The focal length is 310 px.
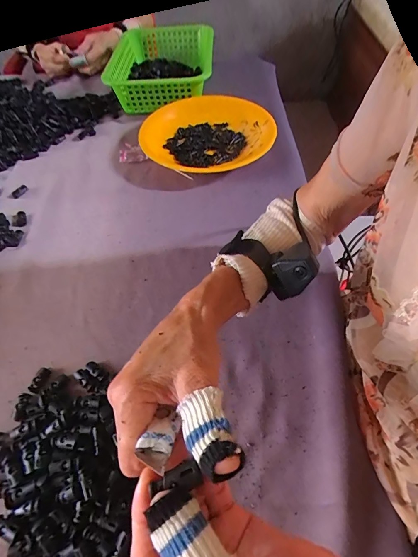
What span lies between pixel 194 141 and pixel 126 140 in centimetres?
14.4

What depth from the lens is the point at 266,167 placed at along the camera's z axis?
580mm

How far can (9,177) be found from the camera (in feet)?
1.88

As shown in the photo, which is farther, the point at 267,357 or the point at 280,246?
the point at 267,357

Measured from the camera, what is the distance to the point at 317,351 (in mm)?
356

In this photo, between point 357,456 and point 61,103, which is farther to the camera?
point 61,103

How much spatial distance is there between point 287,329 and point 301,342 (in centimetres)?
2.2

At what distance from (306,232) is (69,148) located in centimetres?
51.6

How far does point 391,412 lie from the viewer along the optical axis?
276 millimetres

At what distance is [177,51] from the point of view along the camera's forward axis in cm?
82.0

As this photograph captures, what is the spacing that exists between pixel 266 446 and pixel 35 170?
58.6cm

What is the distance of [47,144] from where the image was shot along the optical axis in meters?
0.62

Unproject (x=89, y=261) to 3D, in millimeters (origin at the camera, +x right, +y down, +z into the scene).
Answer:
(-174, -24, 456)

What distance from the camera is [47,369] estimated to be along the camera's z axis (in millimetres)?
355

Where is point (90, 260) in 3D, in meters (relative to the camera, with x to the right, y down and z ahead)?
(-0.173, -0.026, 0.456)

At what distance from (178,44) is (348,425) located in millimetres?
938

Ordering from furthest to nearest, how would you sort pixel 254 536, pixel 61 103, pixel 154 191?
pixel 61 103
pixel 154 191
pixel 254 536

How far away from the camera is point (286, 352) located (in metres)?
0.36

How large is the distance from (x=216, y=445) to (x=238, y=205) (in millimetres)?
408

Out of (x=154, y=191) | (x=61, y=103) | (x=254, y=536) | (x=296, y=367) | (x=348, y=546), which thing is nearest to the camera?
(x=254, y=536)

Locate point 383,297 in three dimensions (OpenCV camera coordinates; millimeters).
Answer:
(145, 16, 259)

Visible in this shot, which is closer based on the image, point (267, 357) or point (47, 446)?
point (47, 446)

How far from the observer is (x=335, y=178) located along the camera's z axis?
287 mm
